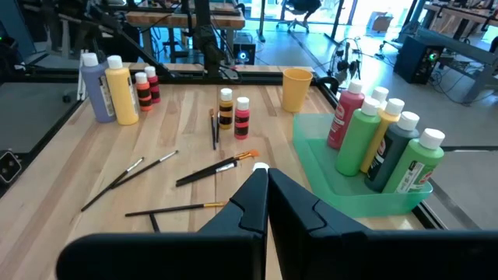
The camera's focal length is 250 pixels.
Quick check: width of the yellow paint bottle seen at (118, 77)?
Looks like 4.8cm.

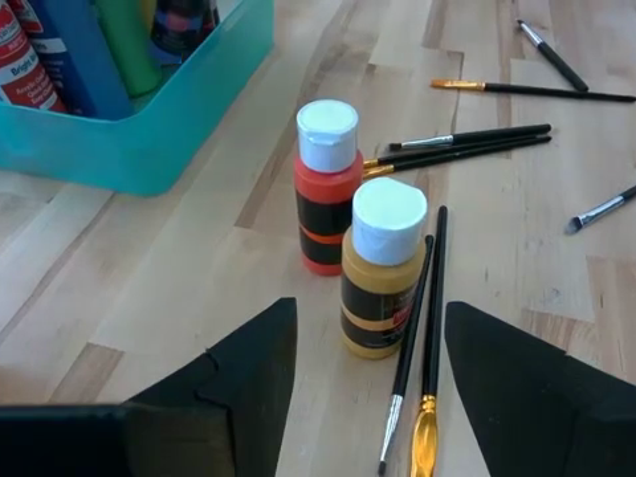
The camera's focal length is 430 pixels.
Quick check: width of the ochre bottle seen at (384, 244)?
Looks like 3.2cm.

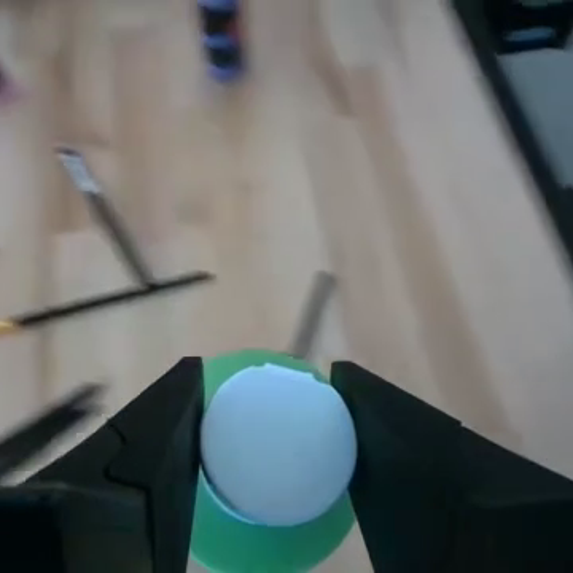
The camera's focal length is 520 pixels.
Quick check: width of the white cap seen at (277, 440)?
Looks like 2.6cm.

